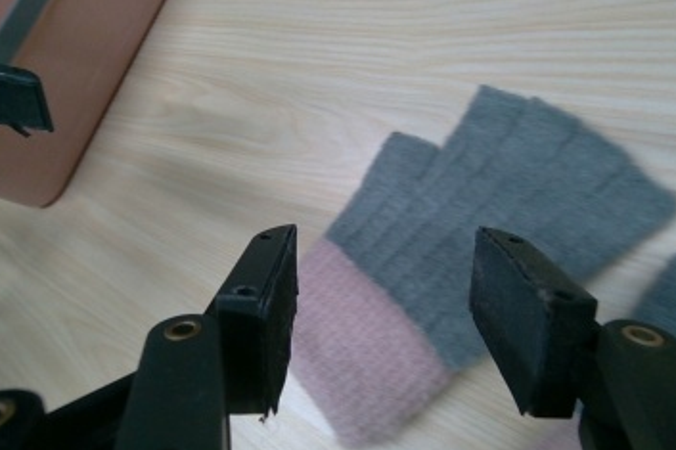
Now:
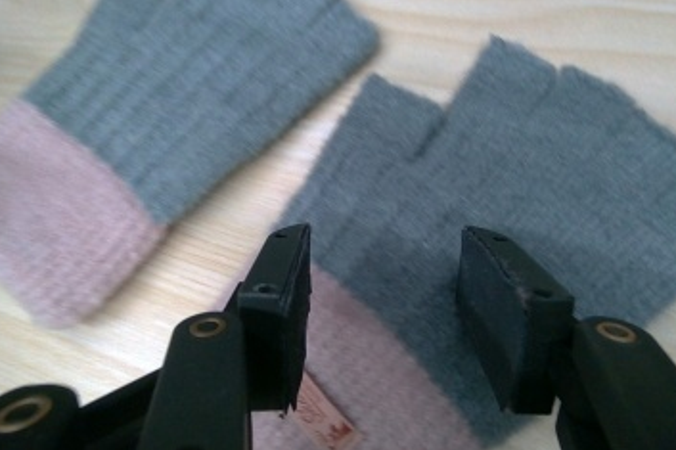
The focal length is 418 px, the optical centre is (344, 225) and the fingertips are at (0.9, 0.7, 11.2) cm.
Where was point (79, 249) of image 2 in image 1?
[381, 386]
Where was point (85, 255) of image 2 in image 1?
[386, 391]
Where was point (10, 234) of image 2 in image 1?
[324, 361]
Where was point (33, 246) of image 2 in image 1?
[343, 375]
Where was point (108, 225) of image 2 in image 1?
[405, 366]
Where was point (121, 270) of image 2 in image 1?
[413, 408]
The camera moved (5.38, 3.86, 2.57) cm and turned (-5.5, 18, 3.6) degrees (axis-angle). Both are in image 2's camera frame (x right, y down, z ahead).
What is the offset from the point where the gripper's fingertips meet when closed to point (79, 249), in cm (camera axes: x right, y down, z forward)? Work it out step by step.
In image 1: (381, 386)
Lens distortion: small
With the camera's turn undone = (381, 386) rotated by (5.5, -18, -3.6) degrees = (258, 345)
Shift in x = 258 - 79 = 179 px
Pixels from centre = 258 - 344 = -86 px
Depth = (focal length * move right - pixels from centre * move ahead) / shift = (418 * 5.38 - (-86) * 2.57) / 179 = (2248.84 - (-221.02)) / 179 = 2469.86 / 179 = 13.8 cm
Right of the camera = (x - centre x) * depth / focal length = (79 - 344) * 13.8 / 418 = -8.7 cm
Down from the camera = (y - centre y) * depth / focal length = (249 - 225) * 13.8 / 418 = 0.8 cm
From the fingertips = (right, down, depth) - fingertips = (-8.7, 0.8, 13.8) - (0.9, 0.7, 11.2) = (-9.6, 0.1, 2.6) cm
Between the fingers? no
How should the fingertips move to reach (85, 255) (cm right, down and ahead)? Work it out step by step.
In image 1: (386, 391)
Lens distortion: small
With the camera's turn undone = (386, 391) rotated by (5.5, -18, -3.6) degrees = (263, 349)
Shift in x = 263 - 85 = 178 px
Pixels from centre = 263 - 344 = -81 px
Depth = (focal length * move right - pixels from centre * move ahead) / shift = (418 * 5.38 - (-81) * 2.57) / 178 = (2248.84 - (-208.17)) / 178 = 2457.01 / 178 = 13.8 cm
Right of the camera = (x - centre x) * depth / focal length = (85 - 344) * 13.8 / 418 = -8.6 cm
Down from the camera = (y - centre y) * depth / focal length = (255 - 225) * 13.8 / 418 = 1.0 cm
From the fingertips = (right, down, depth) - fingertips = (-8.6, 1.0, 13.8) - (0.9, 0.7, 11.2) = (-9.5, 0.3, 2.6) cm
Between the fingers? no
